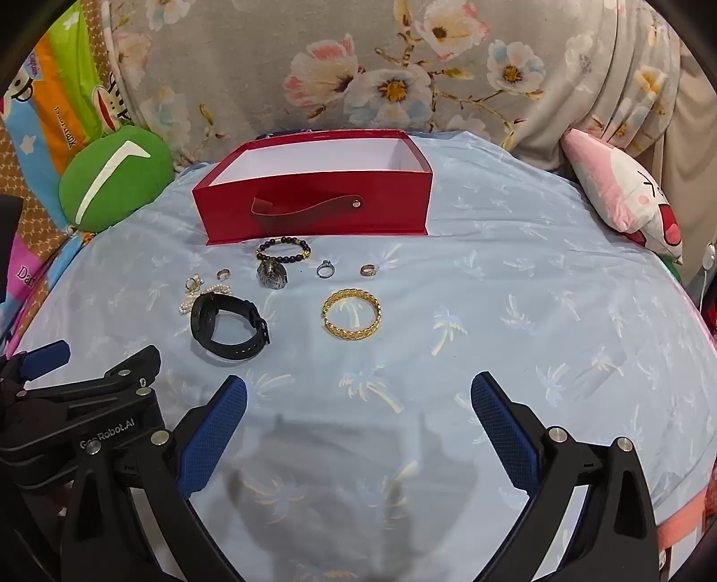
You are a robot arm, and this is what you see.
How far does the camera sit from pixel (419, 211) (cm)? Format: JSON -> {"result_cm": 35.2}
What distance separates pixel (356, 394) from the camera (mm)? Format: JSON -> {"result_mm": 213}
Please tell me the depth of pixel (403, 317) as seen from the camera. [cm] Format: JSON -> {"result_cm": 26.8}
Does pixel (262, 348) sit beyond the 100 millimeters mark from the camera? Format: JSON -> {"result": true}
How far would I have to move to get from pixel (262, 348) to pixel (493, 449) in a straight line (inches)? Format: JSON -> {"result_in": 8.5}
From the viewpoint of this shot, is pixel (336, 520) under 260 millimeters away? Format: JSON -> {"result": true}
